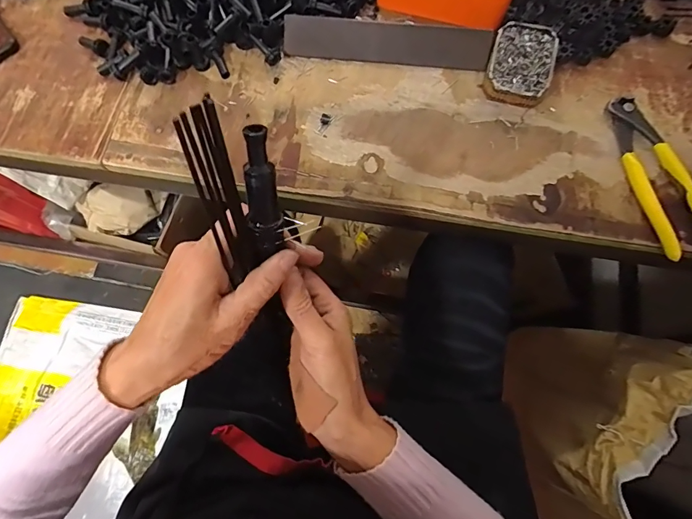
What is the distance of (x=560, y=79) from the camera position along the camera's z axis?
0.435 m

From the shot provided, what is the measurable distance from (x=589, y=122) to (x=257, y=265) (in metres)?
0.370

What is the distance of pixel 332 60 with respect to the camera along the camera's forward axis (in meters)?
0.445

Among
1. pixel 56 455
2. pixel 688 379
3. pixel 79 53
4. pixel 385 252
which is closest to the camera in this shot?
pixel 56 455

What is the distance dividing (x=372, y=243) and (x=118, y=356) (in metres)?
0.920

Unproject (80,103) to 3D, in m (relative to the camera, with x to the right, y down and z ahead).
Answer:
(-0.291, -0.170, 0.430)

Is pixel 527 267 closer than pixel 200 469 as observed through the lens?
No

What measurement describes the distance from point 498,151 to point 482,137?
2.2 centimetres

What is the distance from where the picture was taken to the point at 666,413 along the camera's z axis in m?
0.398

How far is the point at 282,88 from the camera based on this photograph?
0.437 m

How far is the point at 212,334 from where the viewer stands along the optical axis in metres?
0.246

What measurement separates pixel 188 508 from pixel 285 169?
1.161ft

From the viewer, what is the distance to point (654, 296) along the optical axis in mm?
823

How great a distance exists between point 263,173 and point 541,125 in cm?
32.4

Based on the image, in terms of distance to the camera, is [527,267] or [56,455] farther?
[527,267]

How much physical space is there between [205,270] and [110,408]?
103mm

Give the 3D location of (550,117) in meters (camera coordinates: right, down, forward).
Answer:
(0.207, -0.144, 0.424)

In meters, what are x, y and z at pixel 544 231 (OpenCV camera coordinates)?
(0.184, -0.026, 0.390)

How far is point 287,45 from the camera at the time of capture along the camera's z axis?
1.456ft

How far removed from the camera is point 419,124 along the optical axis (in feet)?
1.389

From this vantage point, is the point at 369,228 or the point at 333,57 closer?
the point at 333,57

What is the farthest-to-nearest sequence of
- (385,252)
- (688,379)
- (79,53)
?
(385,252) → (79,53) → (688,379)

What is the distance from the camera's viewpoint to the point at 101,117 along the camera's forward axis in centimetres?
42.5
